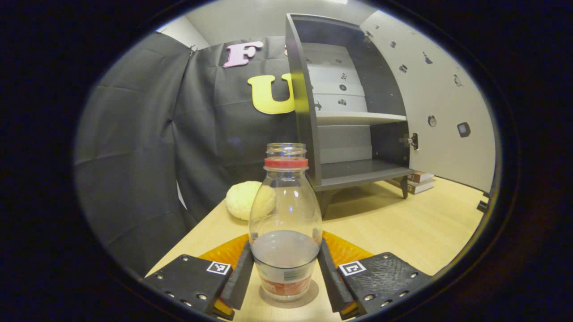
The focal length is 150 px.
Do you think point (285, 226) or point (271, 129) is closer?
point (285, 226)

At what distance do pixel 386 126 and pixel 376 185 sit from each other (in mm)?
332

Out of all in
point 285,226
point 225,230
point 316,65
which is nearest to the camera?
point 285,226

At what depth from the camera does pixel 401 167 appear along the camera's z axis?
0.396 meters

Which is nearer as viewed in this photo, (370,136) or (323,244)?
(323,244)

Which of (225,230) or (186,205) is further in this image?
(186,205)

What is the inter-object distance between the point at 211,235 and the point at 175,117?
0.797 m

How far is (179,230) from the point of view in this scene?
0.592m

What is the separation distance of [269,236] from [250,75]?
934mm

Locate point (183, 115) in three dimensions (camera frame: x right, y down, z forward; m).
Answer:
(-0.614, -0.338, 0.670)

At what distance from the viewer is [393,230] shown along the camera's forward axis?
0.918 feet

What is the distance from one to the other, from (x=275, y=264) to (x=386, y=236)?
36.2cm

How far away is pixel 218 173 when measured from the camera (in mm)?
771

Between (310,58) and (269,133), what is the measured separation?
54.3 centimetres

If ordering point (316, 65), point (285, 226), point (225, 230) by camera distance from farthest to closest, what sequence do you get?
point (316, 65)
point (225, 230)
point (285, 226)

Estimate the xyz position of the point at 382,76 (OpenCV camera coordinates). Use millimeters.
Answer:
(420, -428, 388)

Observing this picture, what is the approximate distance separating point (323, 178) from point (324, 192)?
48 millimetres

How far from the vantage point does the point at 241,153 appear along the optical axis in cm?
75.8

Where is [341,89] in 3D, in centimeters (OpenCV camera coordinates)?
(28.8, -42.9, 58.8)

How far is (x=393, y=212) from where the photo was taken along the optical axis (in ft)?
1.192

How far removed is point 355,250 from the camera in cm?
8.5

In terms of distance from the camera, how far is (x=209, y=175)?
752mm

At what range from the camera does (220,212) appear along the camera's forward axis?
0.525m
